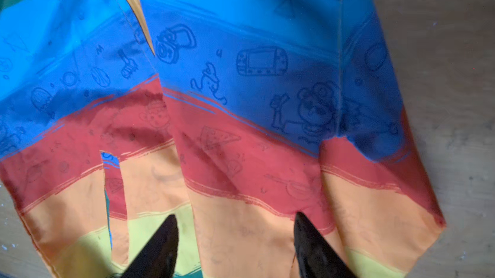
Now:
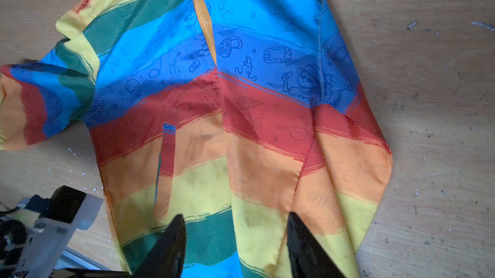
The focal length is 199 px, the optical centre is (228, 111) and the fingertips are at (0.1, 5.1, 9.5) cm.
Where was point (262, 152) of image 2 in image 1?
[243, 211]
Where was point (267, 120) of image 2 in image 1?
[249, 163]
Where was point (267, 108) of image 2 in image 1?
[249, 147]
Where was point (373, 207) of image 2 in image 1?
[399, 275]
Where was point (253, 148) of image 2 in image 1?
[230, 208]
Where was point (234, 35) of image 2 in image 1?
[180, 23]
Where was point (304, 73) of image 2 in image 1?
[311, 99]
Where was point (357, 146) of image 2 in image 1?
[386, 198]
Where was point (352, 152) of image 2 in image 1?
[378, 207]
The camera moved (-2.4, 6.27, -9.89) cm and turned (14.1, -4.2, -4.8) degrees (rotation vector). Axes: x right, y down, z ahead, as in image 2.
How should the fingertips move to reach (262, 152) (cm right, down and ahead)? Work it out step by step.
Same point in image 1: (243, 211)
Lens distortion: small
Without the rotation = (243, 211) rotated by (-14.1, 4.2, 4.8) degrees = (250, 286)
Shift in y = 286 - 152 = 134 px
Pixels from centre = 286 - 111 = 175 px
Depth = (focal length * move down - pixels from centre * move ahead) / shift = (199 * 6.27 - 175 * (-9.89)) / 134 = (1247.73 - (-1730.75)) / 134 = 2978.48 / 134 = 22.2 cm
Right of the camera ≈ 3.7 cm
Down from the camera ≈ 4.3 cm
From the fingertips = (right, down, depth) - fingertips = (3.7, 4.3, 22.2) - (0.1, 5.1, 9.5) = (3.6, -0.8, 12.7) cm
Between the fingers? no
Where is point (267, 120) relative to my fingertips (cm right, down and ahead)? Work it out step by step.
Same point in image 1: (249, 163)
Lens distortion: small
Without the rotation = (249, 163) rotated by (-14.1, 4.2, 4.8) degrees = (260, 224)
Shift in y = 224 - 120 = 104 px
Pixels from centre = 224 - 111 = 113 px
Depth = (focal length * move down - pixels from centre * move ahead) / shift = (199 * 6.27 - 113 * (-9.89)) / 104 = (1247.73 - (-1117.57)) / 104 = 2365.3 / 104 = 22.7 cm
Right of the camera = (x - centre x) * depth / focal length = (267 - 228) * 22.7 / 199 = 4.4 cm
Down from the camera = (y - centre y) * depth / focal length = (120 - 111) * 22.7 / 199 = 1.0 cm
From the fingertips = (right, down, depth) - fingertips = (4.4, 1.0, 22.7) - (0.1, 5.1, 9.5) = (4.3, -4.1, 13.2) cm
Between the fingers? no
